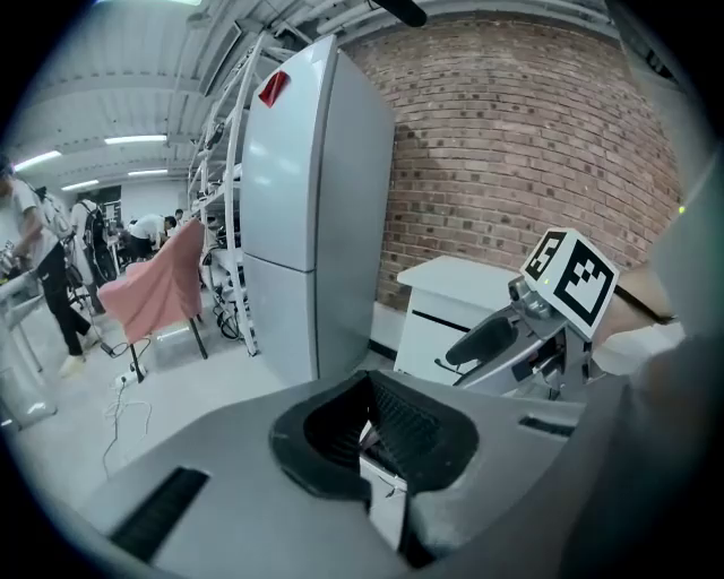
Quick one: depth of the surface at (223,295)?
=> That's 39.8 in.
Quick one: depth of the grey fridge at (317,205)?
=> That's 19.2 in.
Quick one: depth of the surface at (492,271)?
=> That's 24.7 in.
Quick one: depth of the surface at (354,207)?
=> That's 25.3 in.
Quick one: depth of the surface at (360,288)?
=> That's 34.1 in.
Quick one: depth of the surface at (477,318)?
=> That's 12.5 in.
